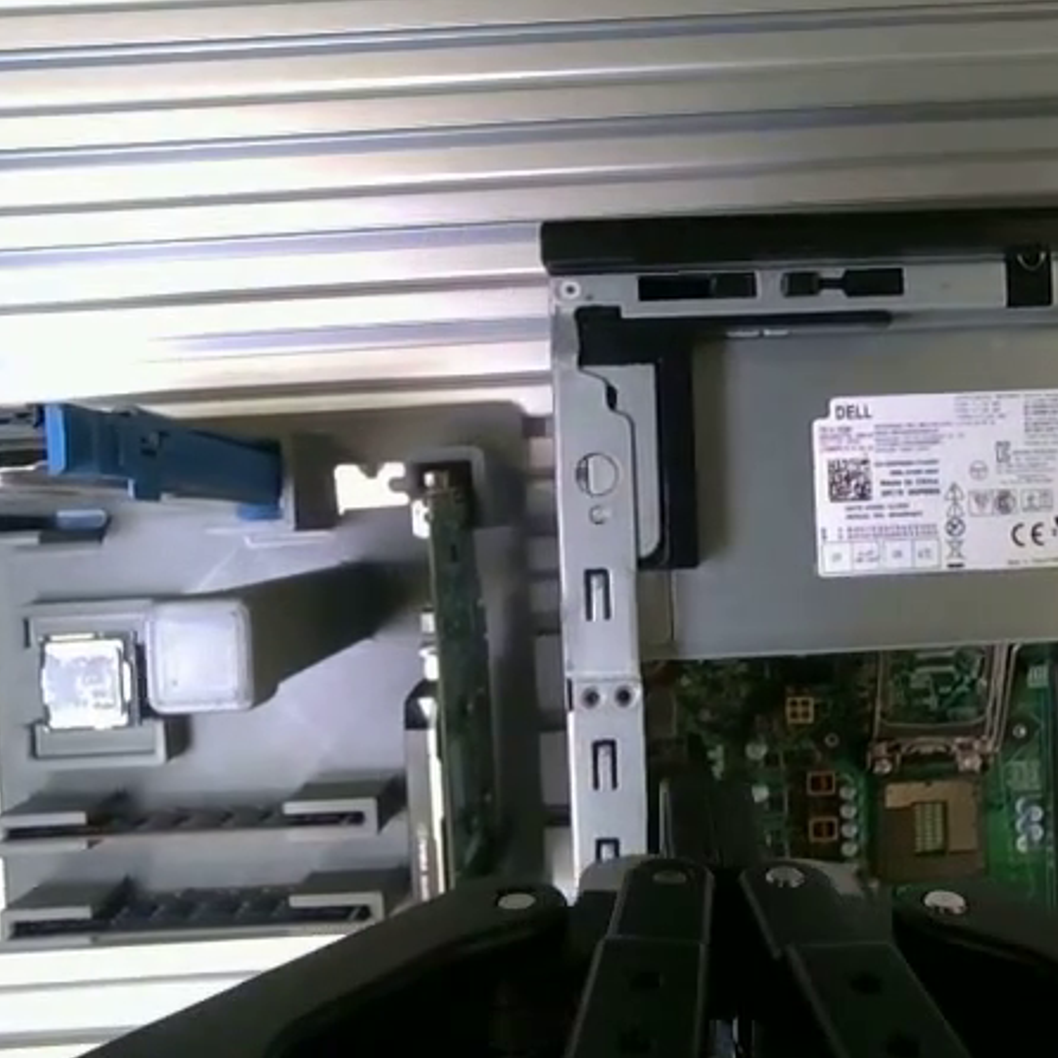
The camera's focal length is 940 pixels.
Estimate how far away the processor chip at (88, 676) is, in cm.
36.6
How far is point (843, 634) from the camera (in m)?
0.22
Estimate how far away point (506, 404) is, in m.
0.38
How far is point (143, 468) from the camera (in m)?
0.24
